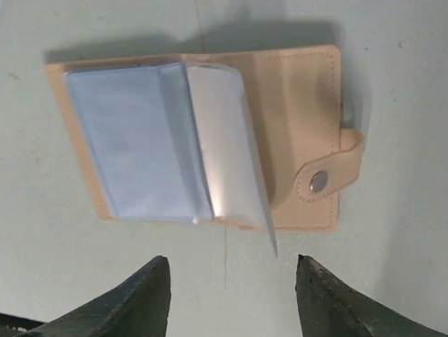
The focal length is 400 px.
(1) What lateral offset separates the tan cover at [291, 77] from the gripper's fingertips?
Solution: Right: 2.7 cm.
(2) Is the gap between the fingertips and the round metal snap smaller than 3 cm?
Solution: No.
(3) After a 5 cm push forward along its pointing axis, is the end effector still shy of the tan cover at [291, 77]?
Solution: Yes.
